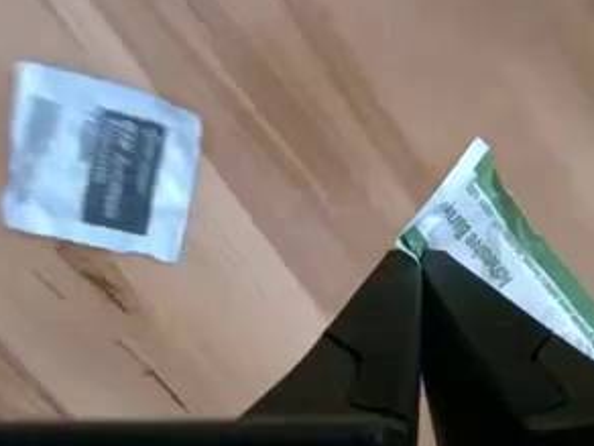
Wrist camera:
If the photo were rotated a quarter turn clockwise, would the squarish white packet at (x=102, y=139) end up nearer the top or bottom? top
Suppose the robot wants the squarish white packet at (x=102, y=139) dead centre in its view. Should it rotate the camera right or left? left
